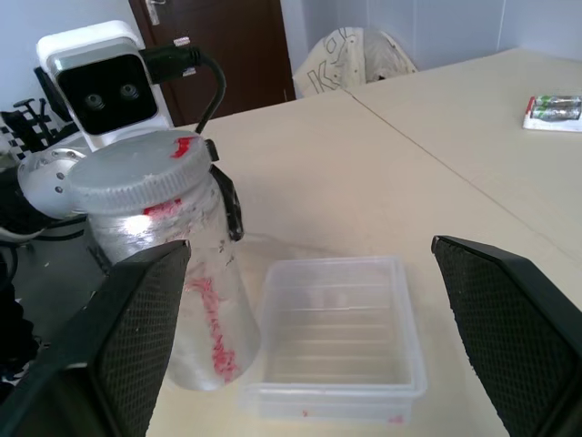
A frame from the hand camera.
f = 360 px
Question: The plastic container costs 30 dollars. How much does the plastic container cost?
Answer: The plastic container costs 30 dollars.

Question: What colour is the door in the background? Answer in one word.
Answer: Brown

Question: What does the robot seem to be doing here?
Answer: It seems to be handling a clear lidded jar beside a plastic container on a table.

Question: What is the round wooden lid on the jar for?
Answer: The lid isn't wooden; it looks like plastic.

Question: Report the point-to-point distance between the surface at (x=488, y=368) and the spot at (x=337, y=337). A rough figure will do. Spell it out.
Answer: Nineteen centimetres.

